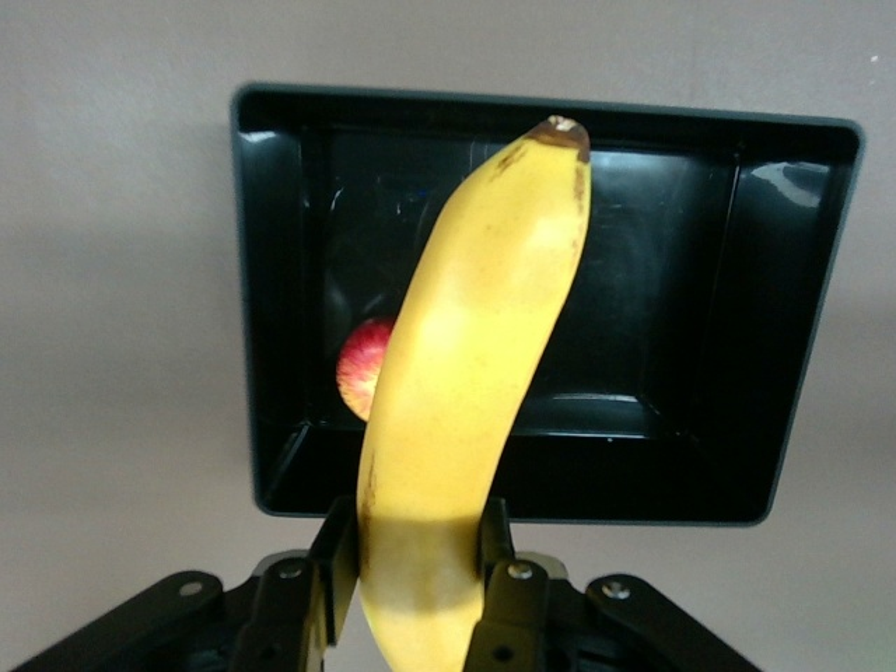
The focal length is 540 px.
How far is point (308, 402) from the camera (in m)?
0.410
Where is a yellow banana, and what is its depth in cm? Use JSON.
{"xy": [478, 349], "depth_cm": 12.1}
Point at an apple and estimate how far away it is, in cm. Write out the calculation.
Pixel: (367, 367)
Opposite edges: (348, 406), (372, 319)
Span in the image = √((372 - 348)² + (406 - 319)²) = 90 px
Real span ≈ 5.7 cm
Depth = focal length · real span / span in the image = 540 · 5.7 / 90 = 34.2 cm
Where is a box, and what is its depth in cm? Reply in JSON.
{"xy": [804, 307], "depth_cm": 31.2}
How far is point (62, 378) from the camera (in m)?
0.401
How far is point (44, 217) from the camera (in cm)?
36.7
